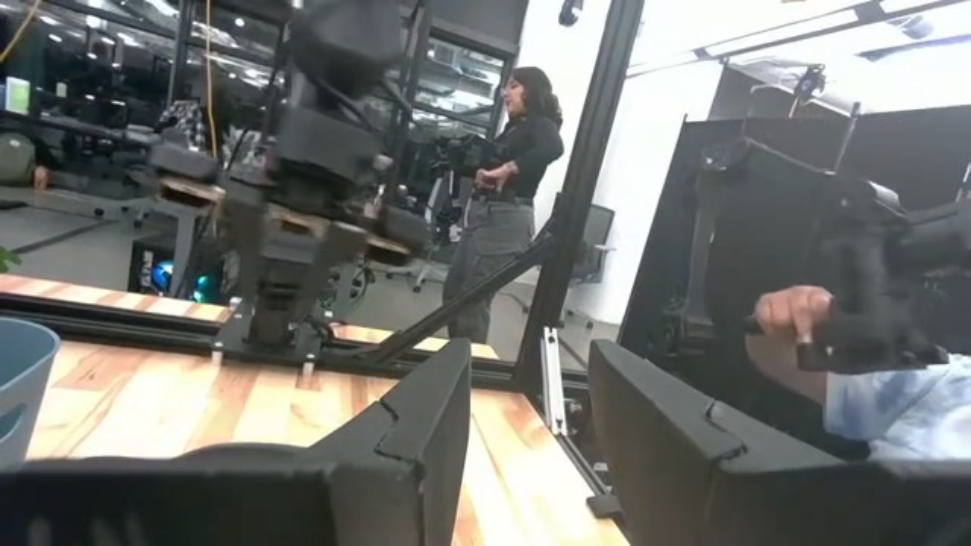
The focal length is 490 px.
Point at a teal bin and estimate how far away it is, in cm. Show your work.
Pixel: (28, 342)
Endpoints: (30, 323), (30, 443)
Size in pixels = 443 - 323 = 120 px
Physical size ≈ 7.8 cm
Distance = focal length · physical size / size in pixels = 490 · 7.8 / 120 = 31.9 cm
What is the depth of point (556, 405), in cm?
65.7
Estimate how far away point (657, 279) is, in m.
2.923
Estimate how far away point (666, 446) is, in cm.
7.0
